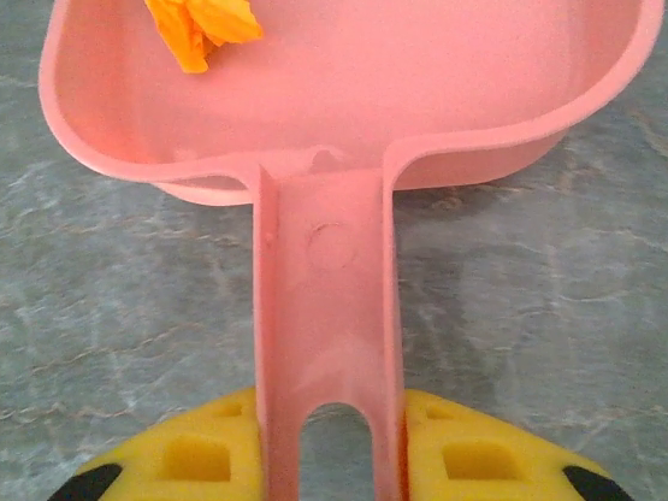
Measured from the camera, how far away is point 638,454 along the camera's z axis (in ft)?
0.406

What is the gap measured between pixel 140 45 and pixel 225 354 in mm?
96

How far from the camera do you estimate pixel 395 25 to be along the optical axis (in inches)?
5.15

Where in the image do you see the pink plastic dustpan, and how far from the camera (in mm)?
[456, 96], 123 mm

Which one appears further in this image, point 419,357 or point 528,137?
point 419,357

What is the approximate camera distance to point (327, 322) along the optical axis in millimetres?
89

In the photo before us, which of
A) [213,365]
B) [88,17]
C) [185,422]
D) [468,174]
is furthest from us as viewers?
[213,365]

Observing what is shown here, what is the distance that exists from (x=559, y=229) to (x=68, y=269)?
15.3cm

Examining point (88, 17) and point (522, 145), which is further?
point (88, 17)

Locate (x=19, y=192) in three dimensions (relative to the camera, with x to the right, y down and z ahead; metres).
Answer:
(-0.107, -0.020, 0.160)

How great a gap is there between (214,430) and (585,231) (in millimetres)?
110

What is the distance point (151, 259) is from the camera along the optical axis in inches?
5.91

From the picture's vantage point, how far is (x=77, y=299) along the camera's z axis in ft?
0.503

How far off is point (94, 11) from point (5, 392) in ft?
0.401

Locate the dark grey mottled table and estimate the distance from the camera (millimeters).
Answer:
(577,314), 129 millimeters

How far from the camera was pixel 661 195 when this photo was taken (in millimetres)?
127

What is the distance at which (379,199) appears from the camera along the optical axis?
0.092m

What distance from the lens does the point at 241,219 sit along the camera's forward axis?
14.6 cm

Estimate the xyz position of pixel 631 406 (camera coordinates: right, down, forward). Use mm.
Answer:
(80, 42, 125)
